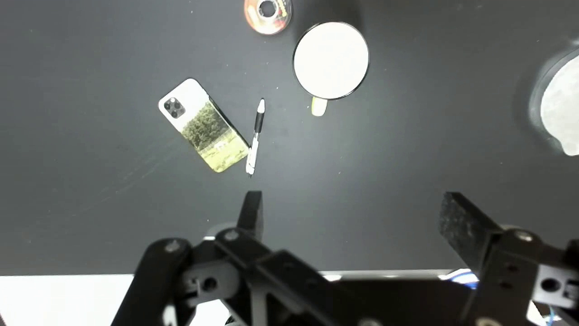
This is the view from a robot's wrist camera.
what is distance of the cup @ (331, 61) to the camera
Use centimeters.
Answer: The depth is 41 cm.
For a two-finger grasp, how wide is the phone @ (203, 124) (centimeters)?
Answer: It measures about 7 cm.
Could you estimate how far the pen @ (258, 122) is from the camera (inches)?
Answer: Its depth is about 21 in.
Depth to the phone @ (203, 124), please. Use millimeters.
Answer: Looks like 529 mm.
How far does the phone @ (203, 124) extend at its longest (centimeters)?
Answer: Looks like 15 cm.
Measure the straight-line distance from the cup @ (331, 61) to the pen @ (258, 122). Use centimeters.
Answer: Approximately 17 cm.
